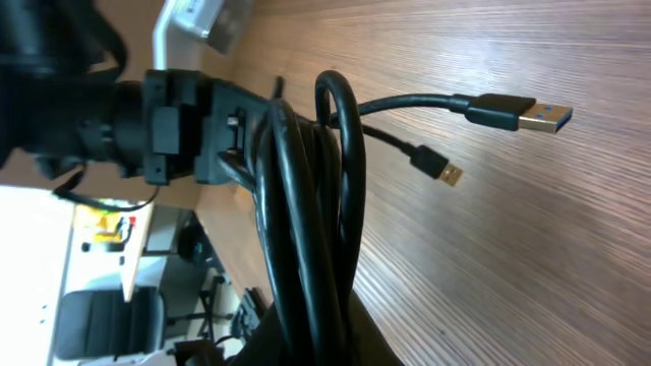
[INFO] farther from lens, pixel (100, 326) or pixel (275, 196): Pixel (100, 326).
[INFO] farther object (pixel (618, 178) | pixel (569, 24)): Pixel (569, 24).
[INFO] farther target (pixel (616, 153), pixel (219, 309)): Pixel (219, 309).
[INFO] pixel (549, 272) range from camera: 240 millimetres.
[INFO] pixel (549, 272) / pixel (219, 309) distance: 2657 millimetres.
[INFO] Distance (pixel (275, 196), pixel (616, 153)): 260 millimetres.
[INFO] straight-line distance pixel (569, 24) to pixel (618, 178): 123 millimetres.
